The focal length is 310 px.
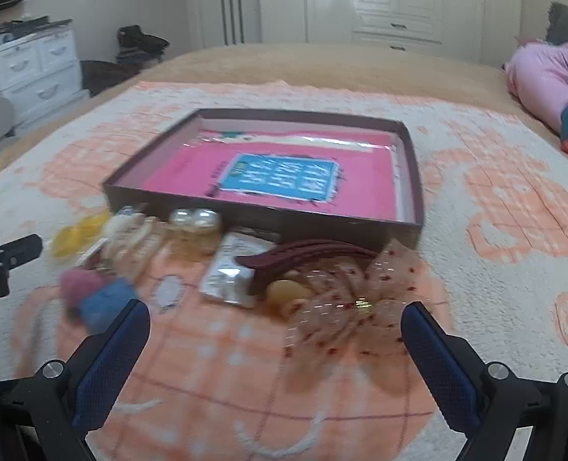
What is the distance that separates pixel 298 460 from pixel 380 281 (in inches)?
4.52

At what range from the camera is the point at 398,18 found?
2018 mm

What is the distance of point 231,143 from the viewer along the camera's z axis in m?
0.41

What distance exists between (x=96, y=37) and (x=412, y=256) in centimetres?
253.0

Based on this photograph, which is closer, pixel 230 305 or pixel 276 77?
pixel 230 305

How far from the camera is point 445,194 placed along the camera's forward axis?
305 mm

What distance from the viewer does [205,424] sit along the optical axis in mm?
140

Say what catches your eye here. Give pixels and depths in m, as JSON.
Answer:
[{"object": "sheer dotted bow", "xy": [354, 301], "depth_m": 0.181}, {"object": "pink floor", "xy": [278, 180], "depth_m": 0.330}]

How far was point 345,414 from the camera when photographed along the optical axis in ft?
0.47

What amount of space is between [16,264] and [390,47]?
281.2 centimetres

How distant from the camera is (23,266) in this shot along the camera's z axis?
8.86 inches

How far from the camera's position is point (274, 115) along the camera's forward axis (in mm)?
418

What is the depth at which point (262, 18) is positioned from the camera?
225.7 centimetres

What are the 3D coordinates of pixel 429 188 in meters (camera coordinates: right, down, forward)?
(0.162, -0.045, 0.316)

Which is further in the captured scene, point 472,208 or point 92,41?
point 92,41

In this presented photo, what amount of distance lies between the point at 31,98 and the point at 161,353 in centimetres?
160.1

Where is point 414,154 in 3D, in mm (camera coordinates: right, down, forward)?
(139, -79, 302)

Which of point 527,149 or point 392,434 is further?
point 527,149
